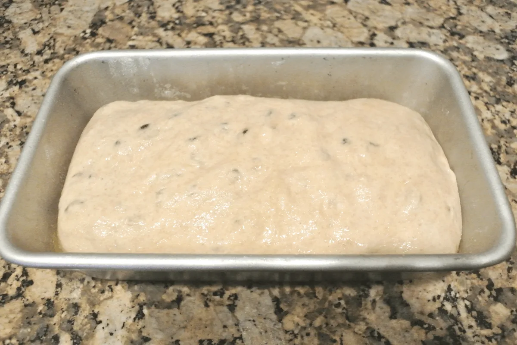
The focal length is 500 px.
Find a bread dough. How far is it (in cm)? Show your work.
Position in the image: (259, 179)
Edges: (67, 179), (455, 179)
Size in pixels = 455 - 67 = 388 px
True size: about 20.0 cm
Depth = focal length * true size / size in pixels = 500 * 20.0 / 388 = 25.8 cm
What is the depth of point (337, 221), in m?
0.247
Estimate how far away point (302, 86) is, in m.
0.299
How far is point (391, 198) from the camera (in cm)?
25.2
